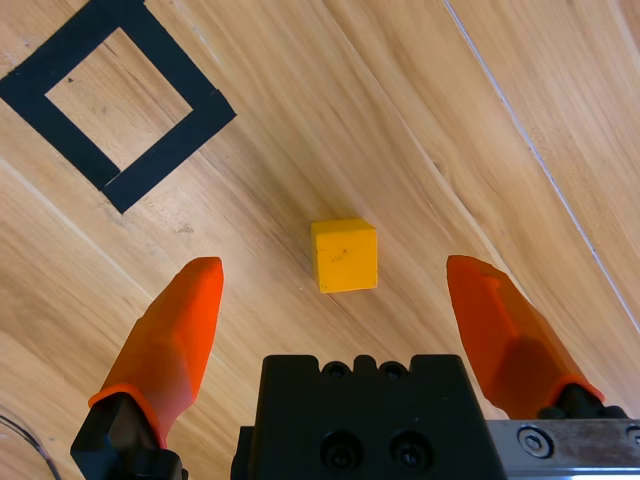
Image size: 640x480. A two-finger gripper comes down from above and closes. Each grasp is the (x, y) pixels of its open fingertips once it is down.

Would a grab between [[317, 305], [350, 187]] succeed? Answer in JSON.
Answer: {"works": true}

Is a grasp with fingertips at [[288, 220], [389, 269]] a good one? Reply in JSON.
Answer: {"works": true}

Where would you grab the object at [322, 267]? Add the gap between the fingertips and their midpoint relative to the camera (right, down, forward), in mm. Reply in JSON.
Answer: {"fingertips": [[295, 252], [380, 246]], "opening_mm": 61, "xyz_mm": [13, 1, 279]}

